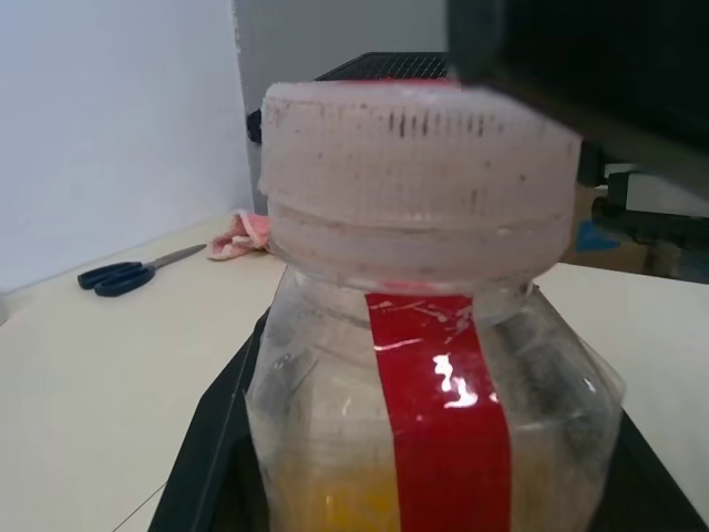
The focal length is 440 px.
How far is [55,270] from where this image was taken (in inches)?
23.22

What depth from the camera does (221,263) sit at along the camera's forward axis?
61.4 centimetres

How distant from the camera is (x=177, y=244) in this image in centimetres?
69.5

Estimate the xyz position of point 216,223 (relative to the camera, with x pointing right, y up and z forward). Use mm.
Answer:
(-248, 81, 788)

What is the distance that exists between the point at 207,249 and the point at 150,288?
0.405 ft

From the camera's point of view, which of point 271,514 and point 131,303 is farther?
point 131,303

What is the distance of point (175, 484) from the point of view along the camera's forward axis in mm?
58

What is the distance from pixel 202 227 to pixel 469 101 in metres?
0.76

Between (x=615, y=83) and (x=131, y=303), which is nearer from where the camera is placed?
(x=615, y=83)

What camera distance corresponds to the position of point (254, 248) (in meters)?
0.64

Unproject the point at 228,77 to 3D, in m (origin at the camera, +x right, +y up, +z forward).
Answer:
(-0.235, 0.359, 0.813)

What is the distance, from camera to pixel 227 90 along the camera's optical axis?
81.4 centimetres

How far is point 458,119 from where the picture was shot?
0.207 ft

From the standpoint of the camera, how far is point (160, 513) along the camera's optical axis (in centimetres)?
5.5

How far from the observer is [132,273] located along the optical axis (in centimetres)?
55.9

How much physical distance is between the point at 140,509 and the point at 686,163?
30.8 centimetres

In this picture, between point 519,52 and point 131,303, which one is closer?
point 519,52

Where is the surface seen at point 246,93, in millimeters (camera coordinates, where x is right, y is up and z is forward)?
(-209, 340, 845)
